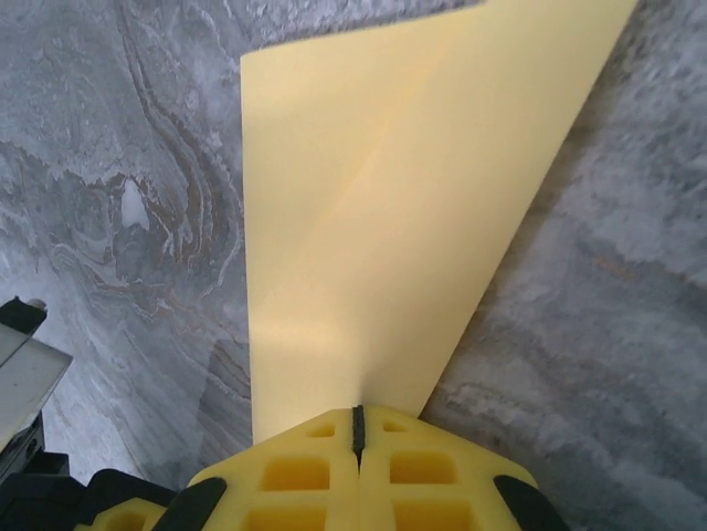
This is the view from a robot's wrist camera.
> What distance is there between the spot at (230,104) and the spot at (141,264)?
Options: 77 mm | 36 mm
77 mm
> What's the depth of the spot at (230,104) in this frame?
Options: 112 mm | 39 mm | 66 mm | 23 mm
112 mm
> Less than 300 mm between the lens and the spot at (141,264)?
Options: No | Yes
Yes
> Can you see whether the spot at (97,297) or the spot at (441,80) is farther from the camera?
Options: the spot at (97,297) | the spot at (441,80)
the spot at (97,297)
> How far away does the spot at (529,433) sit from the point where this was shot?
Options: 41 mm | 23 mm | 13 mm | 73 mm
73 mm
